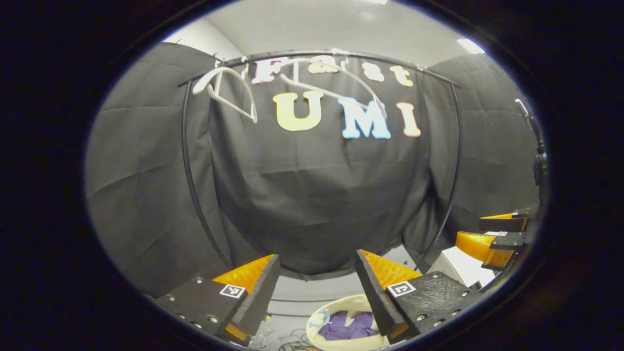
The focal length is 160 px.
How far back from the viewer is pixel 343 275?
43.04 inches

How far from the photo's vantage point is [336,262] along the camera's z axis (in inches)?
43.67

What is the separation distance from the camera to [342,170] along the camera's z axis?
92.3cm

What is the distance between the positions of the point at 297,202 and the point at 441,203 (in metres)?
1.093

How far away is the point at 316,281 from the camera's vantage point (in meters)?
1.074

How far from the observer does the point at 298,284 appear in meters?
1.049

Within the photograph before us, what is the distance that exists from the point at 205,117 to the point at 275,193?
80.7 cm

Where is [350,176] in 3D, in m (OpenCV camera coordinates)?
(0.239, -0.007, 0.924)

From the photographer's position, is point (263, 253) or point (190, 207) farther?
point (263, 253)

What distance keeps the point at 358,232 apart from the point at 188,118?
1.485m

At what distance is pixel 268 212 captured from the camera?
93.5 cm

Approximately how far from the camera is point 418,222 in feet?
3.440

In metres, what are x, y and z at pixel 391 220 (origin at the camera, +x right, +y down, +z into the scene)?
(0.603, 0.367, 1.030)

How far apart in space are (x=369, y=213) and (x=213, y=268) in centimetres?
129.3

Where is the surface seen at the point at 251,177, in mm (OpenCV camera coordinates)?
(-379, 3, 942)

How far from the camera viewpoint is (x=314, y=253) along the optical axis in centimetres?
104.2

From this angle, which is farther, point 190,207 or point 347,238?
point 347,238

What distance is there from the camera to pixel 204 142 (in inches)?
34.36

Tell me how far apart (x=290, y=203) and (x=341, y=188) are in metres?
0.328

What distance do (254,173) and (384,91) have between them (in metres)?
1.129
